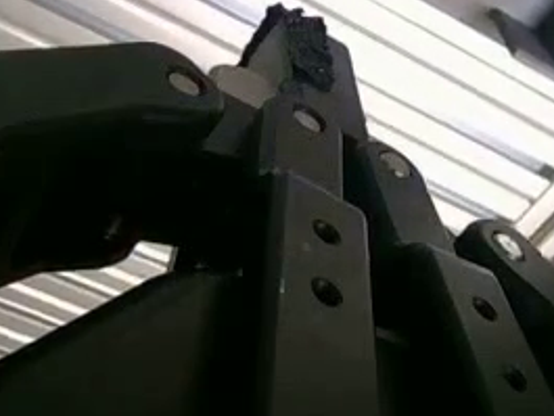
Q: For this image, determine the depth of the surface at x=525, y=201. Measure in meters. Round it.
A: roughly 0.45 m
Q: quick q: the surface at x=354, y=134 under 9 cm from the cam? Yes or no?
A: no
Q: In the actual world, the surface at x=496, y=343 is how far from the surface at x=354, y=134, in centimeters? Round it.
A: roughly 4 cm
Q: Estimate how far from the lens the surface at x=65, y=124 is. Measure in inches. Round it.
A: roughly 3 in
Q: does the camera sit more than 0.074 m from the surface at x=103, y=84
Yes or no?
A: yes
